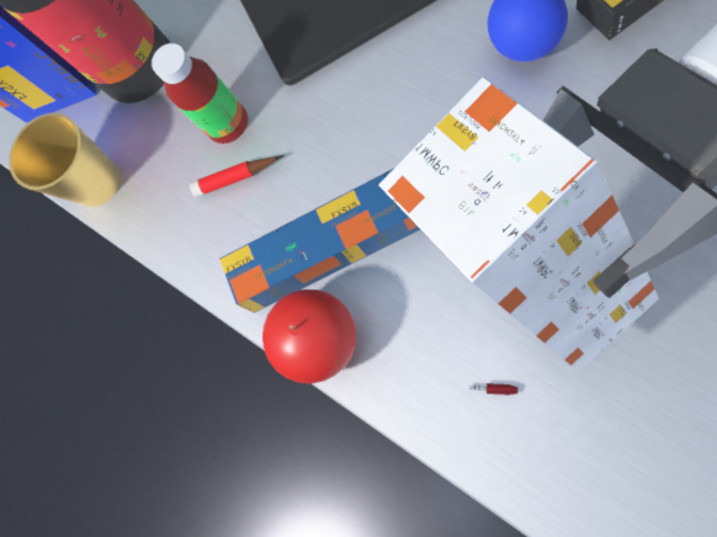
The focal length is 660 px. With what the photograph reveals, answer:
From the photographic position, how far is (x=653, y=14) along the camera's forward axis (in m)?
0.58

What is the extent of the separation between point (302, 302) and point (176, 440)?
0.93 meters

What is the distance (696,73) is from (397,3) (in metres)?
0.34

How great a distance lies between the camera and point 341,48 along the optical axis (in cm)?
63.5

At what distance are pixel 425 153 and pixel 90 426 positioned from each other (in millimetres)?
1271

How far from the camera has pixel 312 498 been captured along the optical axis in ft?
4.04

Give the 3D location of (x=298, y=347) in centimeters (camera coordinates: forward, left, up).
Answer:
(50.8, 4.6, -6.1)

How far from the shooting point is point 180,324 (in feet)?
4.56

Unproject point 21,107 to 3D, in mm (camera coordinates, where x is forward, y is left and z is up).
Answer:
(696, 356, 170)

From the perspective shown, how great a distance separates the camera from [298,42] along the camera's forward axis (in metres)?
0.65

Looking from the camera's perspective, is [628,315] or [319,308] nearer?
[628,315]

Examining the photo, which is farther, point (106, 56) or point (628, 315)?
point (106, 56)

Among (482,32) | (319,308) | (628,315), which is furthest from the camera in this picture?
(482,32)

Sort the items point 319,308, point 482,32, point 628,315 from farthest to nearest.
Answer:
point 482,32
point 319,308
point 628,315

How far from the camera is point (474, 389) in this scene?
1.742ft

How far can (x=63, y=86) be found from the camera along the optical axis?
0.68 metres

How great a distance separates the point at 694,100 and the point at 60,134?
1.800 feet

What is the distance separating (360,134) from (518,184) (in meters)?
0.34

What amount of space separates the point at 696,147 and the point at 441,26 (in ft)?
1.10

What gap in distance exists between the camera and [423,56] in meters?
0.62

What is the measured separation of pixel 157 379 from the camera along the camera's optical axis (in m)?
1.37

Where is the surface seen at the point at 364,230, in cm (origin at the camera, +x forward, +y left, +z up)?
(55.0, -0.5, 3.1)
